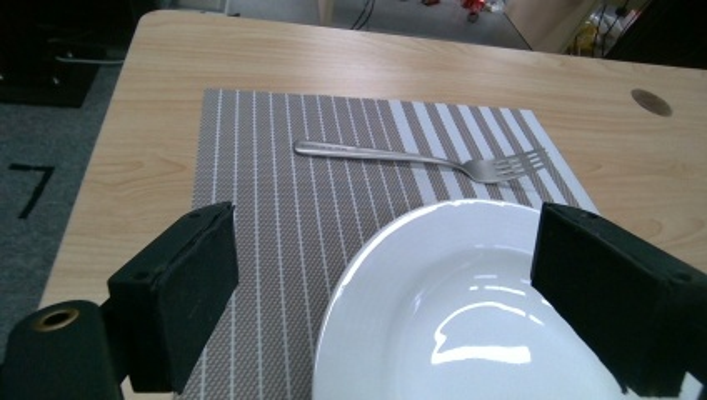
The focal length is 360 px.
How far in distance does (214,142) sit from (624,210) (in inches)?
12.86

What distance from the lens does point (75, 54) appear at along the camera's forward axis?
4.032ft

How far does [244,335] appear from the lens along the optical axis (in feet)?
0.594

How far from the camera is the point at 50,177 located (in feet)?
3.119

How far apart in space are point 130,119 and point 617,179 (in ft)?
1.305

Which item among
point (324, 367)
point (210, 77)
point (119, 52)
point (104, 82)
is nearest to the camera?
point (324, 367)

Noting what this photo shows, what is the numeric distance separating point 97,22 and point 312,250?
1.605 metres

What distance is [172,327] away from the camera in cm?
6.4

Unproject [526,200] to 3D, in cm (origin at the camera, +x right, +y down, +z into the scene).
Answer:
(13.3, 0.0, 27.9)

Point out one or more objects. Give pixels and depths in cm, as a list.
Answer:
- fork (422, 157): 27.7 cm

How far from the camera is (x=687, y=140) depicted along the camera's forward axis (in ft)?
1.261

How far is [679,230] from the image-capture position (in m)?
0.294

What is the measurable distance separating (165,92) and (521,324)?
0.291 meters

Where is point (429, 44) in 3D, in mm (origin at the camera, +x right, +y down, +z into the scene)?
(84, -173, 399)

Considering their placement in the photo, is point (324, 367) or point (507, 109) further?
point (507, 109)

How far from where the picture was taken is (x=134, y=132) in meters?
0.244

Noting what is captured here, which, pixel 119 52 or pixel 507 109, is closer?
pixel 507 109

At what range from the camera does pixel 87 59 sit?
1.223 metres
